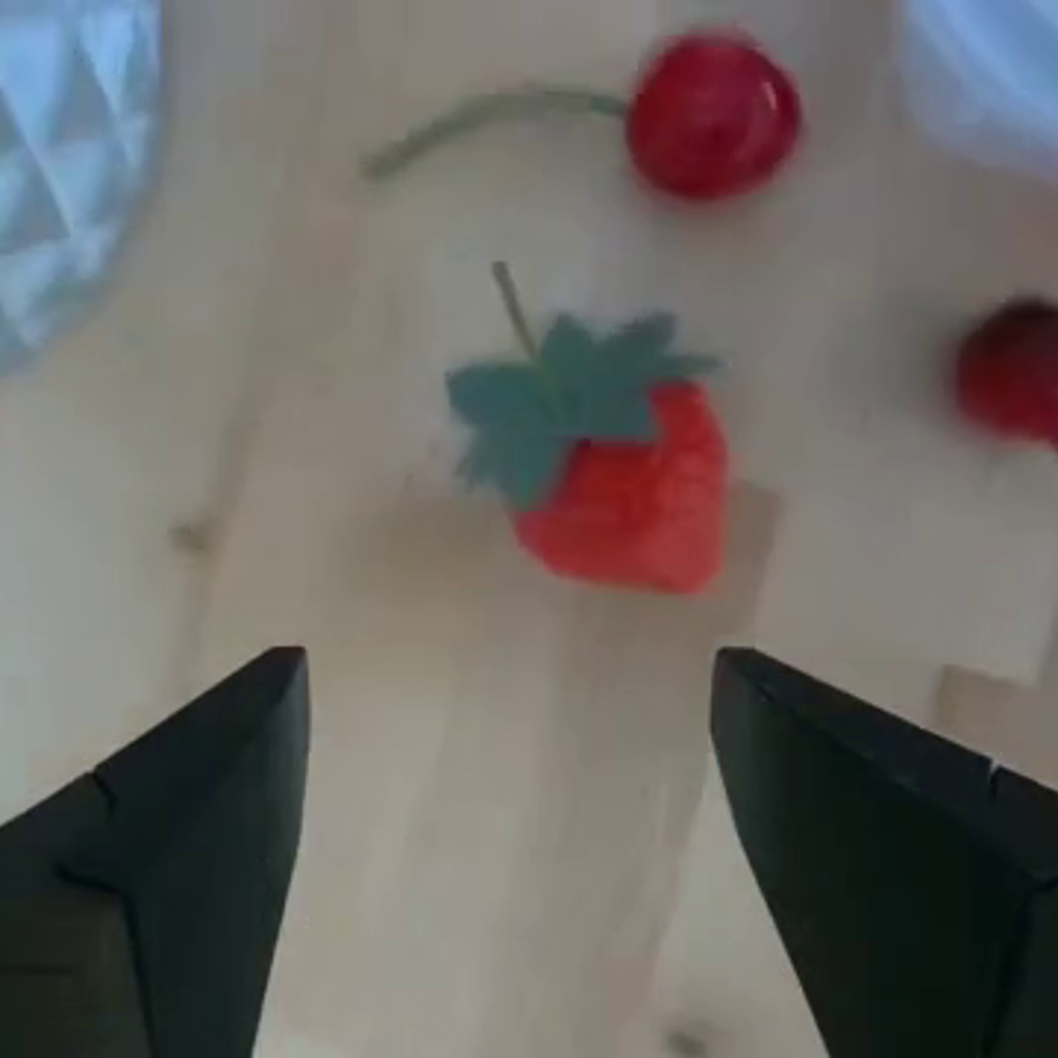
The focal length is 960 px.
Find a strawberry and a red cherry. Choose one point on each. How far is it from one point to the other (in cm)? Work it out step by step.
Strawberry: pixel (598, 451), depth: about 13.6 cm
Red cherry: pixel (715, 119), depth: about 12.9 cm
Difference in the image plane: about 4.7 cm
Depth difference = 13.6 - 12.9 = 0.7 cm
Distance = sqrt(difference in the image plane^2 + depth difference^2) = sqrt(4.7^2 + 0.7^2) = 4.8 cm
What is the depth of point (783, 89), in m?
0.129
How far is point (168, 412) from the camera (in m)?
0.161
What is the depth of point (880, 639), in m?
0.149
